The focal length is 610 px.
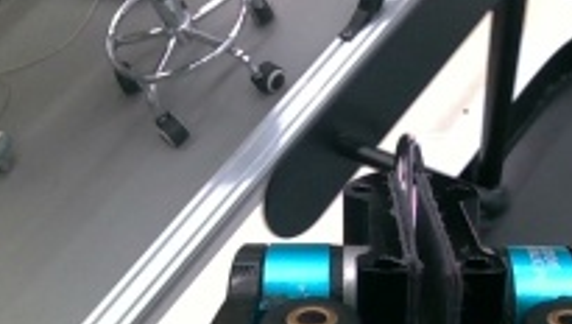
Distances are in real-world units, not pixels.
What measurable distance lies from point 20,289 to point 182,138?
431 millimetres

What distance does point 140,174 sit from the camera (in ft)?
4.257

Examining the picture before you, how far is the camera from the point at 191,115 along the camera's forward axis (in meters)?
1.353

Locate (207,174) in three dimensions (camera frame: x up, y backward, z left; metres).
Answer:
(-0.027, -1.246, 0.154)

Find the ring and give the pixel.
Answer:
(408, 180)

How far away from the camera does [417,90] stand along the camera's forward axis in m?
0.156

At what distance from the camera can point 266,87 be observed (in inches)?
52.04

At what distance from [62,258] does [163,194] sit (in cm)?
23.1

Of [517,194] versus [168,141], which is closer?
[517,194]

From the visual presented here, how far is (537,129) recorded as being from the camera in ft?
1.098

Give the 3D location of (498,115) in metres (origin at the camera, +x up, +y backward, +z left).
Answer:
(0.020, -0.256, -0.092)

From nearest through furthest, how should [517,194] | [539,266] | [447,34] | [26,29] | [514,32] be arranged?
[539,266] → [447,34] → [514,32] → [517,194] → [26,29]

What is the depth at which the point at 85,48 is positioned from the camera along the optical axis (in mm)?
1596

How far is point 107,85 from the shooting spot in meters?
1.491

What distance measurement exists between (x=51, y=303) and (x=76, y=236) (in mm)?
141

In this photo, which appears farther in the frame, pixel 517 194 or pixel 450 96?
pixel 450 96

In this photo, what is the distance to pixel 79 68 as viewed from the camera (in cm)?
155.9

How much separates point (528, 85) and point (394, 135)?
92mm
